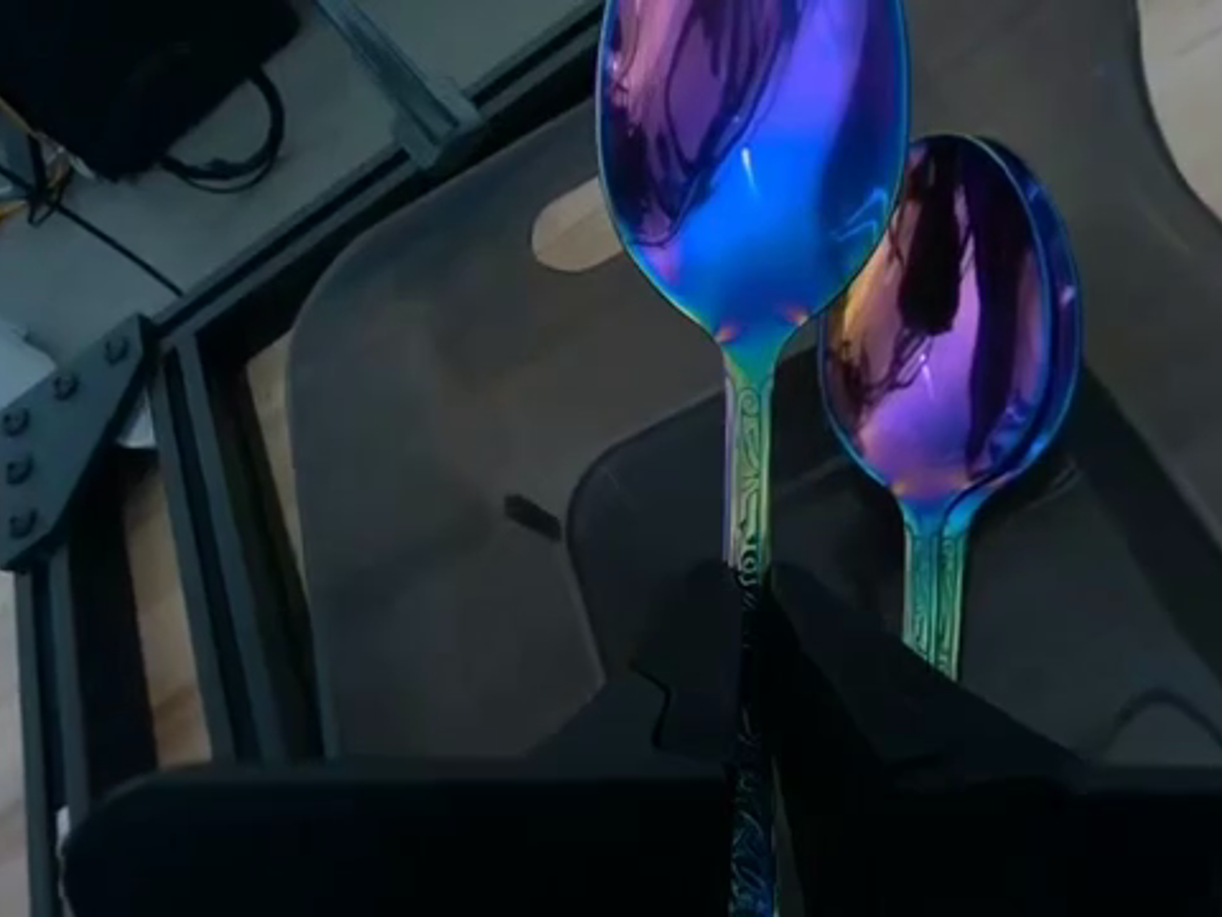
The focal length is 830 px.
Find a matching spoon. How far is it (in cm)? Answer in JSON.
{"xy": [961, 345], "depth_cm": 13.9}
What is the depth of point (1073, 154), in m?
0.19
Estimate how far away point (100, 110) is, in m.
1.76
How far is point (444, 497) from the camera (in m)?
0.21
